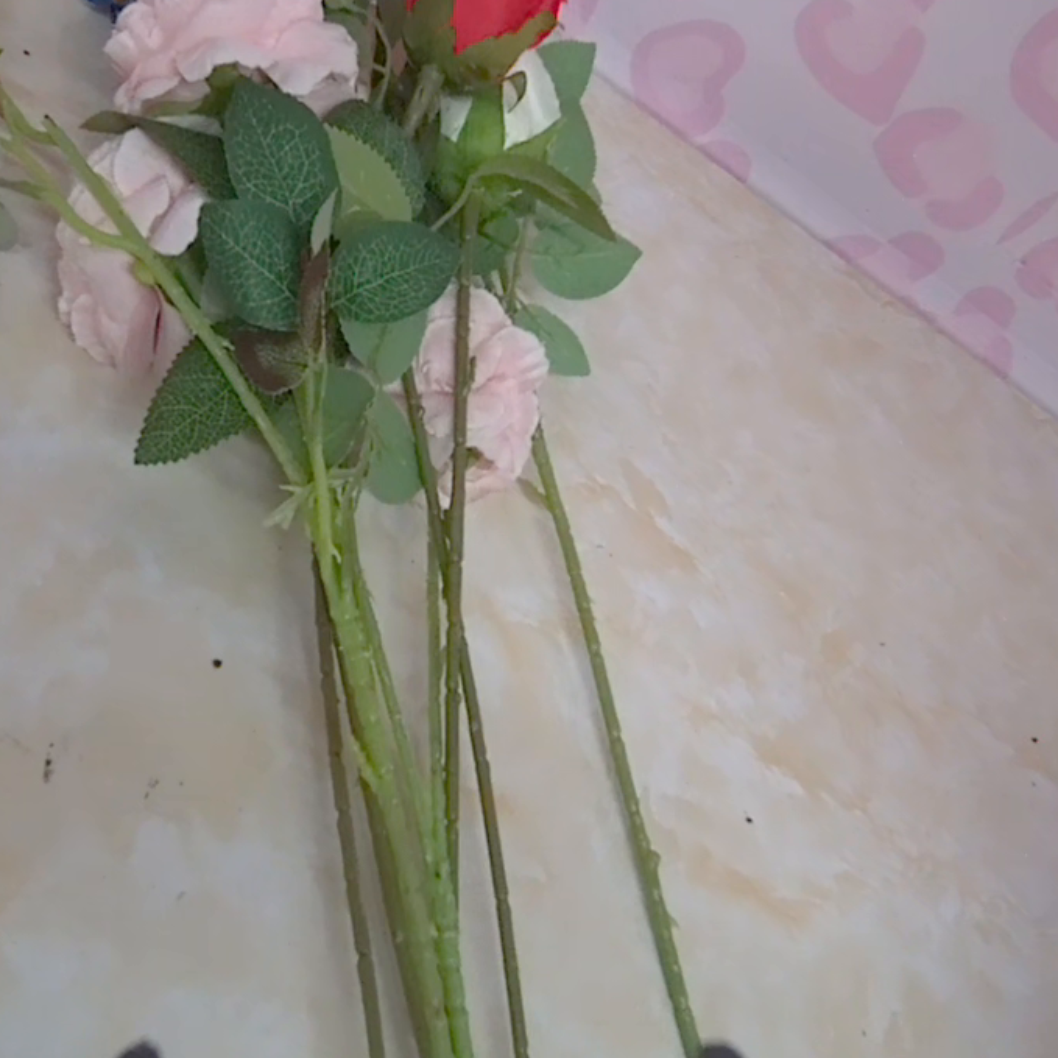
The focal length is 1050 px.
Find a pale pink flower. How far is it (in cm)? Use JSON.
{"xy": [215, 7], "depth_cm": 28.9}
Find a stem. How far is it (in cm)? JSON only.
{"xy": [641, 849], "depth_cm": 33.1}
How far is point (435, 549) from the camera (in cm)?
32.5
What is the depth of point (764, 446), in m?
0.461
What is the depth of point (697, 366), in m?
0.462
